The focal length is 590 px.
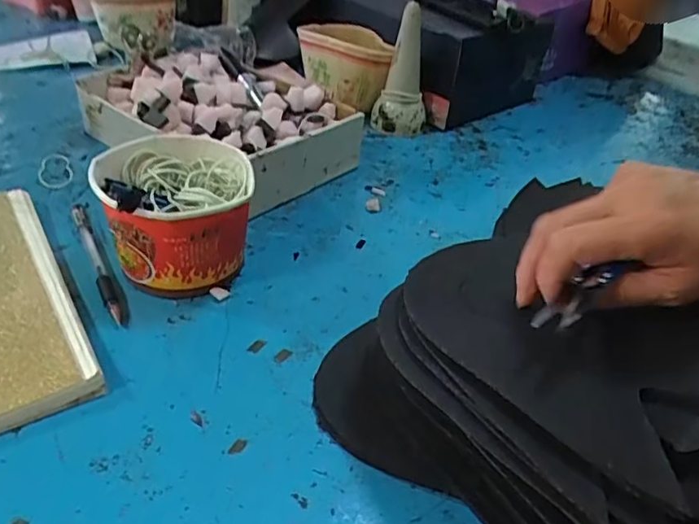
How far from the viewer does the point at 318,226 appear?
21.62 inches

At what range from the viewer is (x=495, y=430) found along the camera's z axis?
0.281 metres

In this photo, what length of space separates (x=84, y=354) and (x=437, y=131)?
0.510 meters

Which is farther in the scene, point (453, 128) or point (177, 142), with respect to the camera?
point (453, 128)

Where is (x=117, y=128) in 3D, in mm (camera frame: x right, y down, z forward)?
(-234, -135, 600)

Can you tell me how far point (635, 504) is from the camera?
26.5 centimetres

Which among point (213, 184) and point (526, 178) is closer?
point (213, 184)

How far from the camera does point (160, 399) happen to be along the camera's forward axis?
37.9cm

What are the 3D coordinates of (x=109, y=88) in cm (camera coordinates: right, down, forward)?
(-26.5, -19.2, 65.7)

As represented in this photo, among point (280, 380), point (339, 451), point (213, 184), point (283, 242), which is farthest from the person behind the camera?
point (283, 242)

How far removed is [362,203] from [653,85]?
742mm

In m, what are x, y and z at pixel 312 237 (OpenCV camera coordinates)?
(-0.033, -0.022, 0.534)

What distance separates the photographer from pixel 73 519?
0.315 metres

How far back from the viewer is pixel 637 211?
28.0 cm

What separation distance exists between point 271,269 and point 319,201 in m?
0.117

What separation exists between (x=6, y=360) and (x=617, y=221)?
0.371 meters

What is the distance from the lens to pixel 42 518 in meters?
0.313

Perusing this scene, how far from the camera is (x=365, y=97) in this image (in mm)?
737

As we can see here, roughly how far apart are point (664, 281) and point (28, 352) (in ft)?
1.250

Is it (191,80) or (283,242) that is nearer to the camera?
(283,242)

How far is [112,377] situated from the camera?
1.272ft

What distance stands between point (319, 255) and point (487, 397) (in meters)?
0.260

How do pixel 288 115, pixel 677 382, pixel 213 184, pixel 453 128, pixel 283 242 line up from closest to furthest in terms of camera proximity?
1. pixel 677 382
2. pixel 213 184
3. pixel 283 242
4. pixel 288 115
5. pixel 453 128
